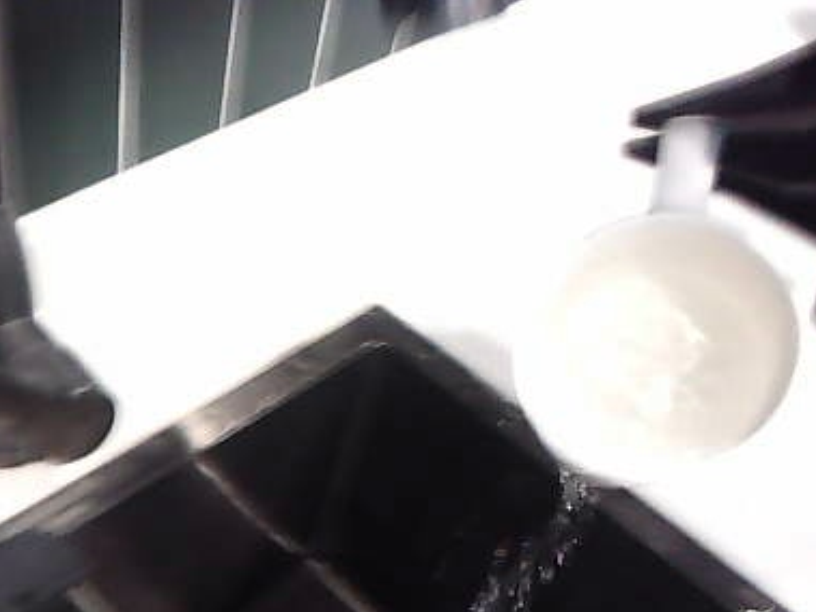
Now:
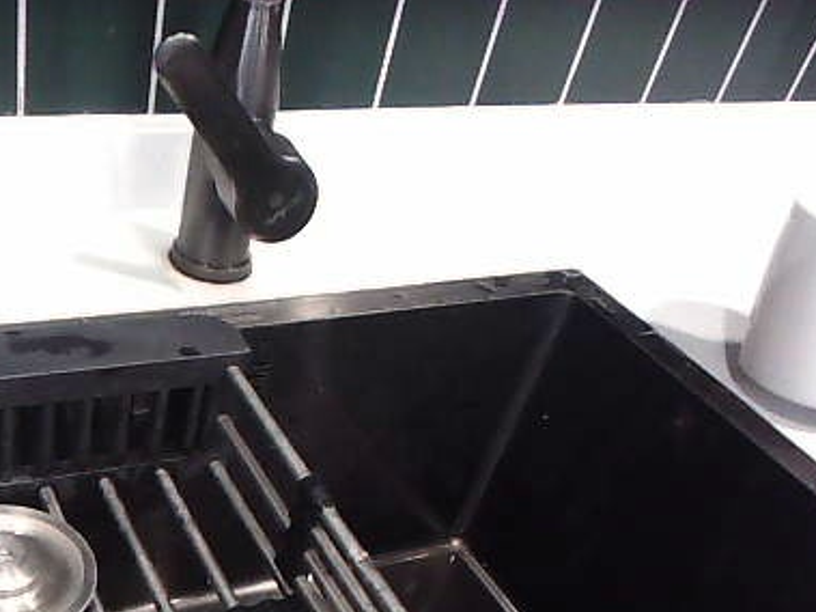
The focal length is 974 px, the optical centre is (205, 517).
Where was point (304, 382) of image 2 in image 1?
[142, 535]
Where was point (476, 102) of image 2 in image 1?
[230, 124]
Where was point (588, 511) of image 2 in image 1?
[440, 547]
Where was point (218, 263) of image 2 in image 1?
[13, 449]
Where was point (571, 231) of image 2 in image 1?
[357, 238]
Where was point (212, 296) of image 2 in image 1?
[20, 491]
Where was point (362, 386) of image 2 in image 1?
[200, 509]
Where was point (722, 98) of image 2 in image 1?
[471, 21]
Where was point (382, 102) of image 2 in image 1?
[124, 162]
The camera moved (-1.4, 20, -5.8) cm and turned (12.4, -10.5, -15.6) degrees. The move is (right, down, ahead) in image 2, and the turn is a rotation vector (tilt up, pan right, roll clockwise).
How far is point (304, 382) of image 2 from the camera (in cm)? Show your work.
Match in image 1: (142, 535)
Lens distortion: small
With the camera's turn undone = (142, 535) rotated by (-12.4, 10.5, 15.6) degrees = (288, 755)
Disparity in y = 755 - 382 = 373 px
Pixels from centre = 755 - 517 = 238 px
Depth = (focal length * move down - pixels from centre * move ahead) / disparity = (974 * 20 - 238 * (-5.8)) / 373 = (19480 - (-1380.4)) / 373 = 20860.4 / 373 = 55.9 cm
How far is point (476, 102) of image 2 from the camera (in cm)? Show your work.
Match in image 1: (230, 124)
Lens distortion: small
With the camera's turn undone = (230, 124) rotated by (-12.4, 10.5, 15.6) degrees = (478, 387)
Disparity in y = 387 - 102 = 285 px
Pixels from centre = 387 - 517 = -130 px
Depth = (focal length * move down - pixels from centre * move ahead) / disparity = (974 * 20 - (-130) * (-5.8)) / 285 = (19480 - 754) / 285 = 18726 / 285 = 65.7 cm
